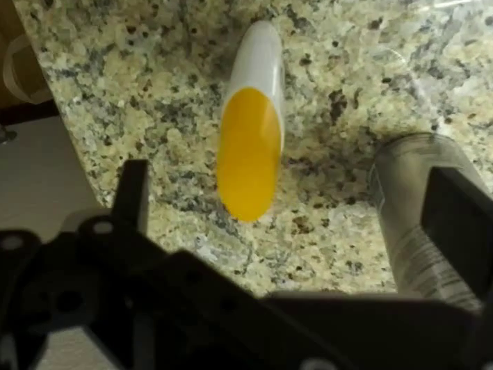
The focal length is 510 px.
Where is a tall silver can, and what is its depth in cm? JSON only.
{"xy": [427, 278], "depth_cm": 18.9}
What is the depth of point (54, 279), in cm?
11.0
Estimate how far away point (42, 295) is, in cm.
11.0
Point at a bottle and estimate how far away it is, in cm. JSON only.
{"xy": [251, 135], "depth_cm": 16.3}
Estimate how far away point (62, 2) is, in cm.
26.8
